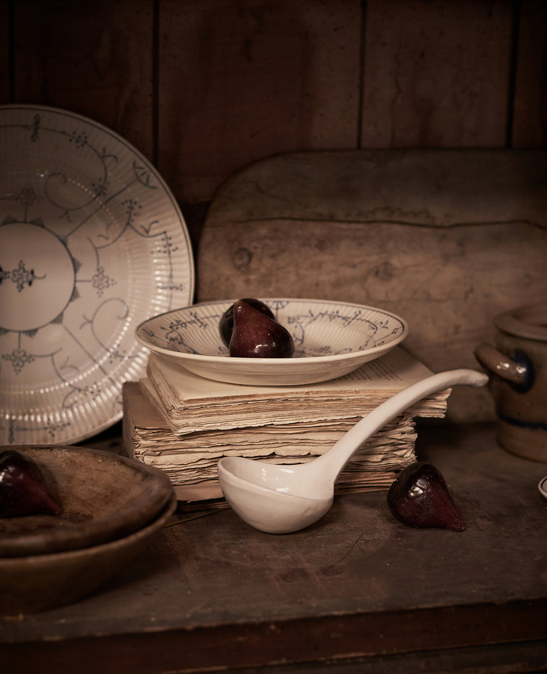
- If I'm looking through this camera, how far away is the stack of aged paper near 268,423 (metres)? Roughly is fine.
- 0.86 m
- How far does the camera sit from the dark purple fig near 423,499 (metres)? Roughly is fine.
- 0.84 m
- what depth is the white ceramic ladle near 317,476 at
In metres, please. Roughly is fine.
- 0.84 m
